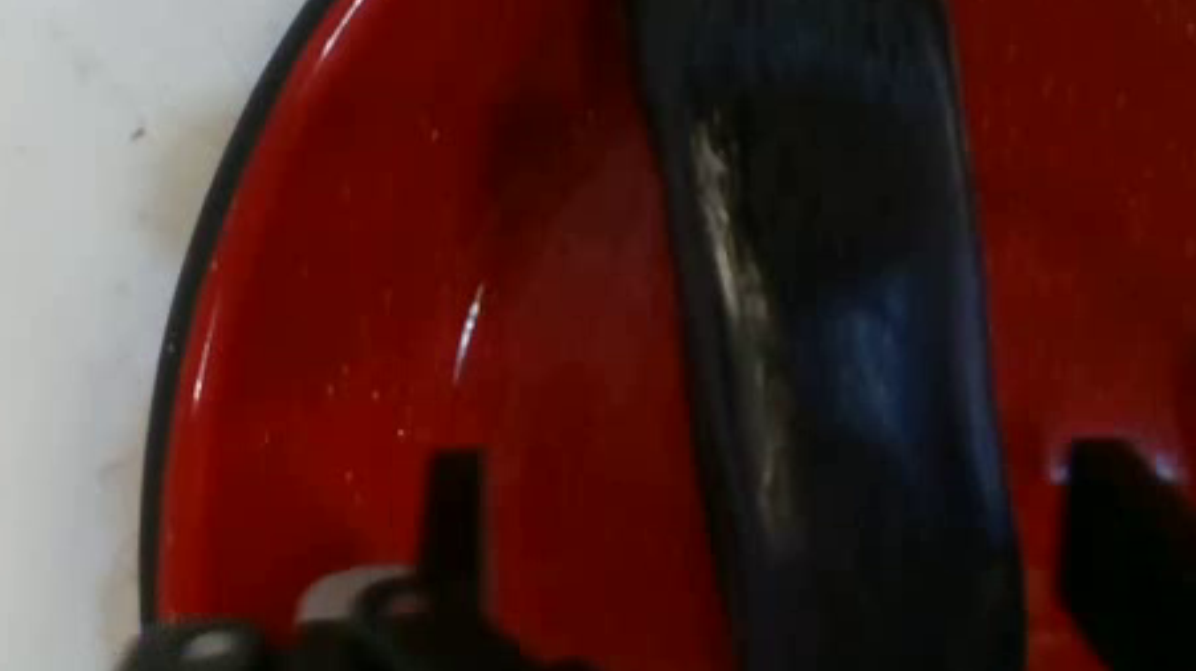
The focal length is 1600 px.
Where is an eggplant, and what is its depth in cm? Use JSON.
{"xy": [823, 314], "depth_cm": 19.2}
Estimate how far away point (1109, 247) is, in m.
0.22
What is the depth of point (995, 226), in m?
0.22
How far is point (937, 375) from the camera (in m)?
0.19
